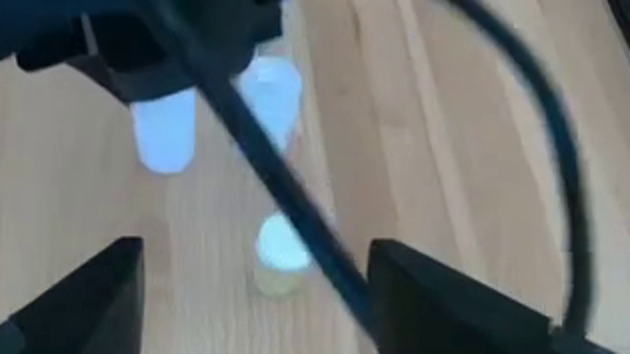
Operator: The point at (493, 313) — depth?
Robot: 85 millimetres
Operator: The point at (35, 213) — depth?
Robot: 343 millimetres
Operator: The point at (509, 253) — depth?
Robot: 427 millimetres
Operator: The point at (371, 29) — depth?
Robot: 490 millimetres
